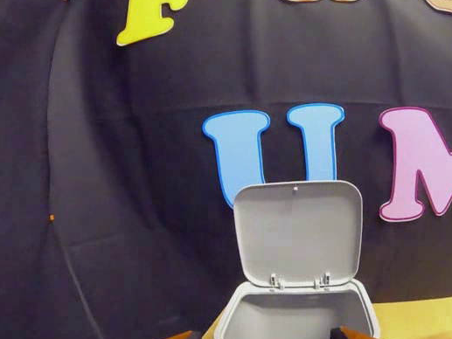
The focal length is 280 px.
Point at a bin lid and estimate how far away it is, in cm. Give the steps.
Pixel: (296, 217)
Edges: (237, 237), (361, 230)
Size in pixels = sqrt((361 - 237)^2 + (237 - 230)^2) = 124 px
True size ≈ 20.1 cm
Depth = focal length * true size / size in pixels = 280 * 20.1 / 124 = 45.4 cm
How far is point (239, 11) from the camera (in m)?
0.545
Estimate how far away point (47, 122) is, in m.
0.584
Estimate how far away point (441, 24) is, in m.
0.449
